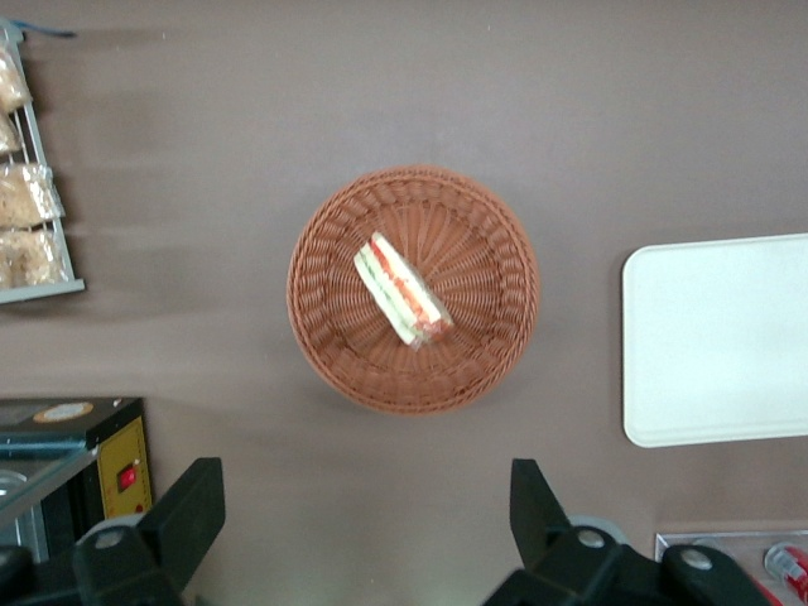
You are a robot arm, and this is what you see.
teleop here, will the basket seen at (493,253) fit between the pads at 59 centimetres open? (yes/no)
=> yes
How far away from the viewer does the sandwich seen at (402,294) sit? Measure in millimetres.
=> 511 millimetres
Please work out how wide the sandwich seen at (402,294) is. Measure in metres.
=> 0.053 metres
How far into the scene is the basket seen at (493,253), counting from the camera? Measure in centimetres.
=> 59.5 centimetres
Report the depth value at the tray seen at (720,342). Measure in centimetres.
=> 63.0 centimetres
